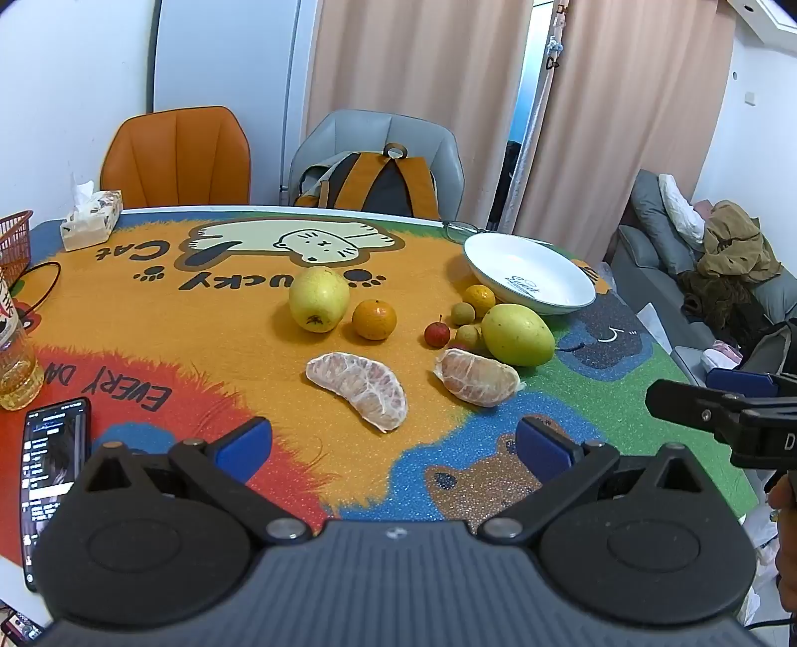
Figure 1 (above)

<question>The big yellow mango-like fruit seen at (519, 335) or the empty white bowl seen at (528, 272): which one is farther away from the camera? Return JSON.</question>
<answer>{"value": "empty white bowl"}</answer>
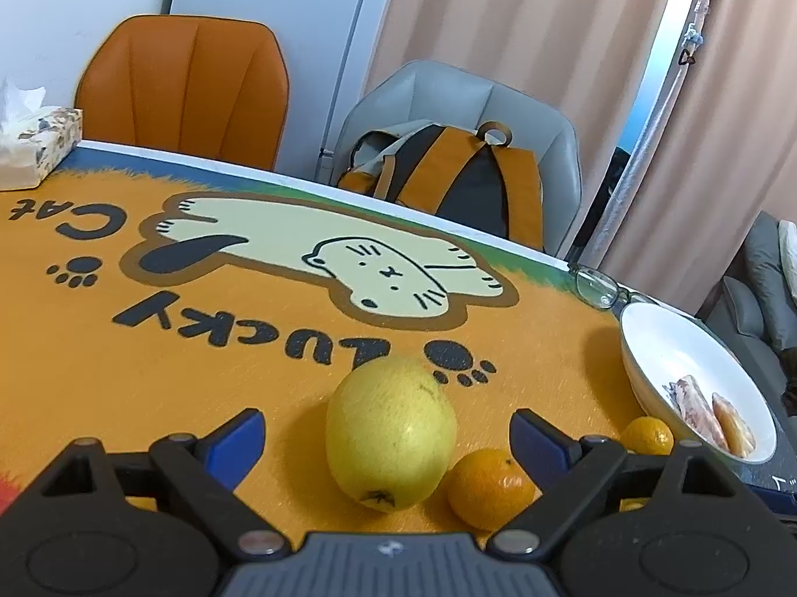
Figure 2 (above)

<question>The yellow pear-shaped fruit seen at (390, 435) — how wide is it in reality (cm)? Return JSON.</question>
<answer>{"value_cm": 6.1}</answer>
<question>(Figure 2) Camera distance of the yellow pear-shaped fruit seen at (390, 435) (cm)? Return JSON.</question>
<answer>{"value_cm": 17.0}</answer>
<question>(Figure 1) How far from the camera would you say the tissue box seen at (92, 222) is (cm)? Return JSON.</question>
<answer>{"value_cm": 42.0}</answer>
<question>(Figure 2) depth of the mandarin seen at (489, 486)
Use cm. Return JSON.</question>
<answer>{"value_cm": 18.6}</answer>
